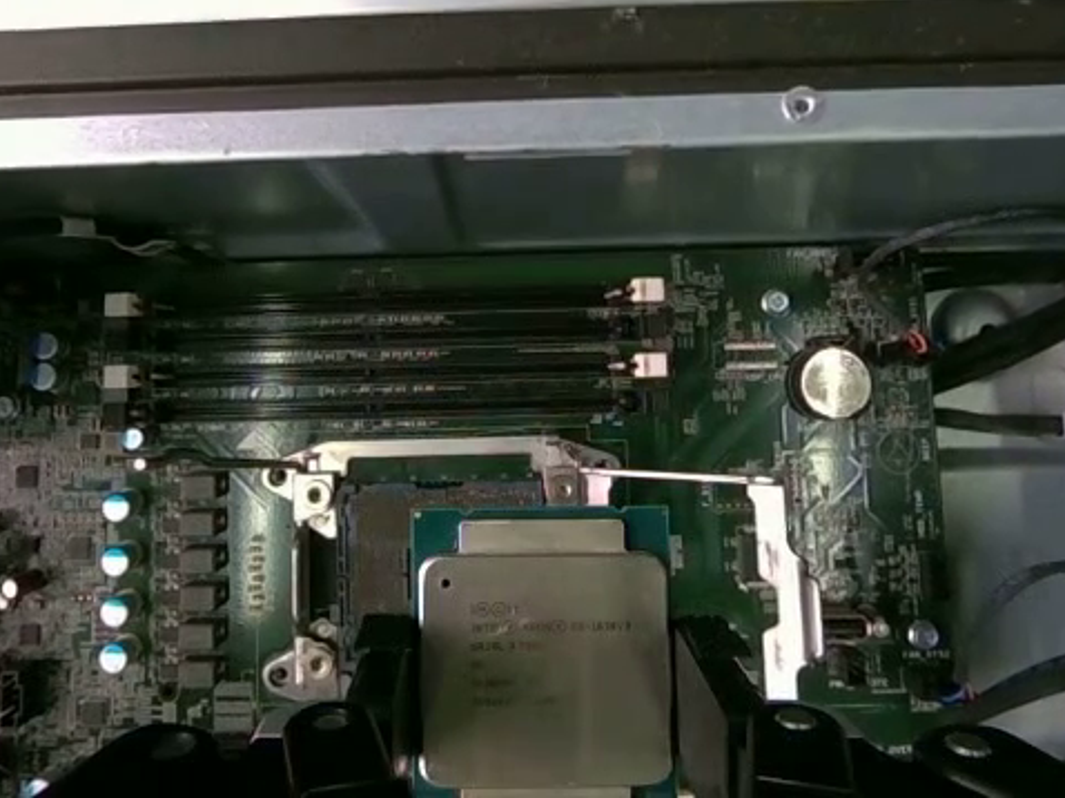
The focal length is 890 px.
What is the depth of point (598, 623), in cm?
13.8
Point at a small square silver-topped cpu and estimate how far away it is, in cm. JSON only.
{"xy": [546, 680], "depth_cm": 13.7}
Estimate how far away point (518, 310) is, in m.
0.257
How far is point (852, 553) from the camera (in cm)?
24.8
